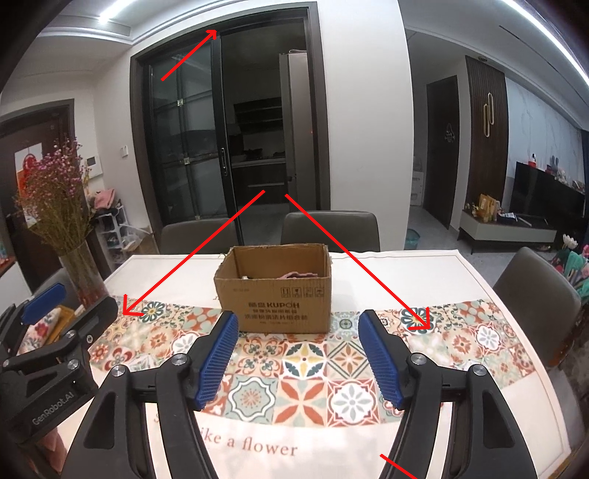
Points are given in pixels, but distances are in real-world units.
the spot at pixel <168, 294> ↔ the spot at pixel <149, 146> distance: 1588 mm
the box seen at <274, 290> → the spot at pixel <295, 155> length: 1444 mm
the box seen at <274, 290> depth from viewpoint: 426 mm
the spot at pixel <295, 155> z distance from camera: 1616 mm
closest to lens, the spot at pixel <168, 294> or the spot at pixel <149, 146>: the spot at pixel <168, 294>
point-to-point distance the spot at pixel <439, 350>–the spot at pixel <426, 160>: 3685 mm
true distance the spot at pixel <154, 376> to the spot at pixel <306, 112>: 1745 mm
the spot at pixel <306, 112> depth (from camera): 1431 mm
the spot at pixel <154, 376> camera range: 66 mm
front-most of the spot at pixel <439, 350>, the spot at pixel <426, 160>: the spot at pixel <439, 350>
